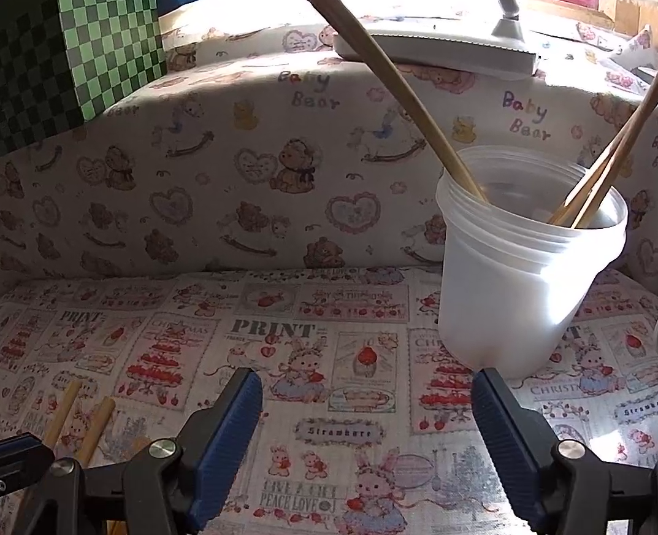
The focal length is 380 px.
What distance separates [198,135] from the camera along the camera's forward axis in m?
0.219

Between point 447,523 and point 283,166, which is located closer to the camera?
point 447,523

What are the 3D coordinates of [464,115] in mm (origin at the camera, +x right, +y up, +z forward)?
(78, 90, 199)

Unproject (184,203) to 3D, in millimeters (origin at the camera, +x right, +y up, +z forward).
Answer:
(-103, 45, 253)

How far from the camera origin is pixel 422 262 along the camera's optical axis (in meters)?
0.273

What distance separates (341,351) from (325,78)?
0.157 metres

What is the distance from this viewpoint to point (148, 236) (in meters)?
0.273

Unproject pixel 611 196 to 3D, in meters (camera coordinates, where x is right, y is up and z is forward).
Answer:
(0.142, 0.038, 0.150)

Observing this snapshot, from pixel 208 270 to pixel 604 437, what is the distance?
294 mm

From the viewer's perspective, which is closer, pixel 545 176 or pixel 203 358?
pixel 545 176

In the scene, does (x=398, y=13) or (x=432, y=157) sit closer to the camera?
(x=432, y=157)

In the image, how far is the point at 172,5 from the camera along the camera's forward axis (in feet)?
0.871

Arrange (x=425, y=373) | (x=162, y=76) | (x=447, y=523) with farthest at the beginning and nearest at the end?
(x=162, y=76)
(x=425, y=373)
(x=447, y=523)

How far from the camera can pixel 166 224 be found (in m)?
0.265

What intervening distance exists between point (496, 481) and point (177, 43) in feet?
1.287

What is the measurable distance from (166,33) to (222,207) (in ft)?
0.609

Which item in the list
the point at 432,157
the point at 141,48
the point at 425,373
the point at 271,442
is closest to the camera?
the point at 271,442

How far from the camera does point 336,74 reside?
0.637 feet

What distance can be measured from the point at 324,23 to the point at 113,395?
0.311m

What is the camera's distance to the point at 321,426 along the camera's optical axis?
17.8 centimetres

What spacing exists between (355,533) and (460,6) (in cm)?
37.0

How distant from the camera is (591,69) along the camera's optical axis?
216 millimetres

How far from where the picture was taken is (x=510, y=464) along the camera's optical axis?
2.60 inches
